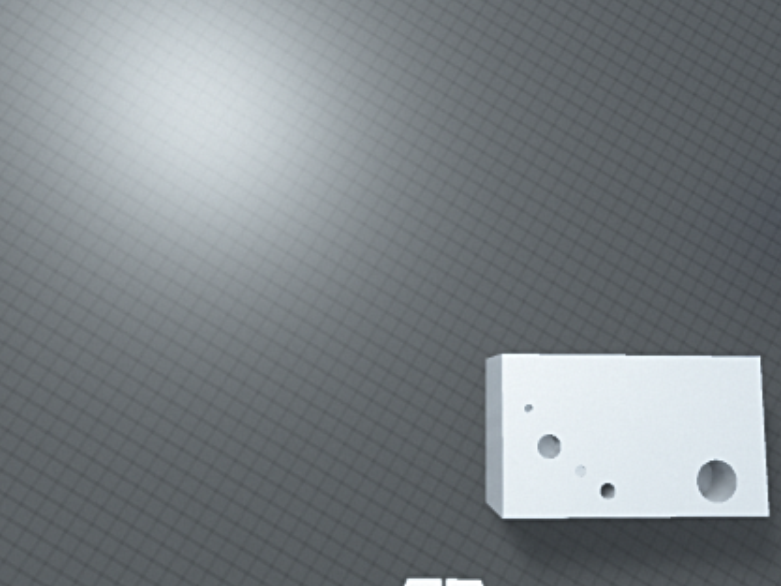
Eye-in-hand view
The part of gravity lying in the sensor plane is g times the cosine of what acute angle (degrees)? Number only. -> 82
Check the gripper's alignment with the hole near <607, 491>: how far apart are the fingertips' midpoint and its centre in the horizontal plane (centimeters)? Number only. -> 10.0
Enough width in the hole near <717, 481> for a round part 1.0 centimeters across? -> Yes.
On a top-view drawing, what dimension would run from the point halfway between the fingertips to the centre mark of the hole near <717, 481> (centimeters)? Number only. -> 15.5
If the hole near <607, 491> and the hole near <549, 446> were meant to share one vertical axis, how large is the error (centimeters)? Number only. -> 3.6
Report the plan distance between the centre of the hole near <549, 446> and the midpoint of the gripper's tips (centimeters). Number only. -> 7.2
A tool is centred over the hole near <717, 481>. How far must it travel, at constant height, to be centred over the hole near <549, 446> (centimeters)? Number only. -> 8.6
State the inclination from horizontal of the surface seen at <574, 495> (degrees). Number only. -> 0
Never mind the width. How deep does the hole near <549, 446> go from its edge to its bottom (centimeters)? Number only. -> 1.4
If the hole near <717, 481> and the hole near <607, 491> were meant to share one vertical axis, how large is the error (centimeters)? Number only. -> 5.5
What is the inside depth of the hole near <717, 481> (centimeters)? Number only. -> 2.7
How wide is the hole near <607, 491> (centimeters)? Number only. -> 0.8
